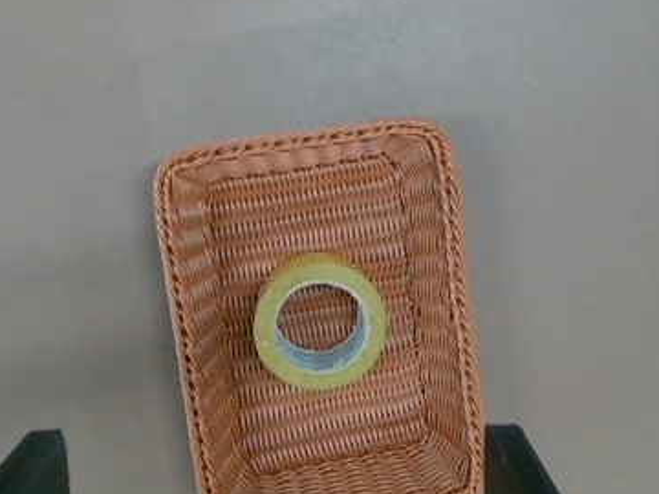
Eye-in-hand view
- Give an estimate of the distance between the light orange-yellow basket at (x=295, y=463) and the tape at (x=312, y=370). Round it. Spell it out.
- eleven centimetres
- Let's figure out how wide the tape is. Round it. Spell it out.
- eleven centimetres
- Quick one: depth of the tape? Round it. Spell it out.
- sixty centimetres
